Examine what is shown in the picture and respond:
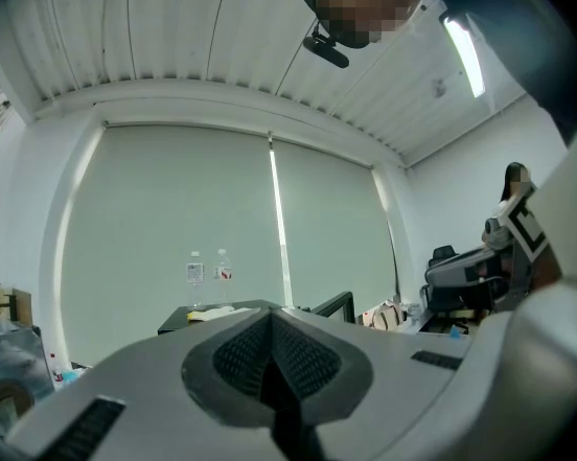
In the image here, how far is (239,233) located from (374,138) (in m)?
2.630

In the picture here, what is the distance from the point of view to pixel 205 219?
1.076 metres

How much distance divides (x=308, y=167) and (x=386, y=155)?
1.628 metres

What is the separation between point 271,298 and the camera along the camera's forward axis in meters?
1.143

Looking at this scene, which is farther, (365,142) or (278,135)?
(365,142)

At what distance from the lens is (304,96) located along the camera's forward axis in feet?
4.958

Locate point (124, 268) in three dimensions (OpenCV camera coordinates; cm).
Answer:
(-109.0, 26.0, 71.5)

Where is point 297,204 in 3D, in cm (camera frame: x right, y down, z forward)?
(8.7, -25.1, 150.7)

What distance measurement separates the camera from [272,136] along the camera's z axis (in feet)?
5.257

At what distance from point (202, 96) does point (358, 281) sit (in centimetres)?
245.7

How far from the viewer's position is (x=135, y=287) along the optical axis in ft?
2.366

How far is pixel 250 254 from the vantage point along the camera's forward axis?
3.816 feet

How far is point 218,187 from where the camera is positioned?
3.907 ft

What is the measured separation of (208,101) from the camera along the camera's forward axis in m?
1.140

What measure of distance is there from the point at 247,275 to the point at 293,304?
1.477ft

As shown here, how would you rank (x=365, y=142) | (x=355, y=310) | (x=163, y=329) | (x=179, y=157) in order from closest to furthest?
1. (x=163, y=329)
2. (x=179, y=157)
3. (x=355, y=310)
4. (x=365, y=142)

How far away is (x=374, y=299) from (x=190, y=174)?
2312 millimetres

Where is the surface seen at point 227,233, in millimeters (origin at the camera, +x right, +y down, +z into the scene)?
(-459, 24, 1124)

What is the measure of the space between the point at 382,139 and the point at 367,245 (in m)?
1.869

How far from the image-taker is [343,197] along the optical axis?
188.1cm

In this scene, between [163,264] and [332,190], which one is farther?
[332,190]

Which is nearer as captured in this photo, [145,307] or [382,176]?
[145,307]

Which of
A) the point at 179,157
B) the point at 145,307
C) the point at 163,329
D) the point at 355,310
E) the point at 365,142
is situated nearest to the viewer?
the point at 163,329
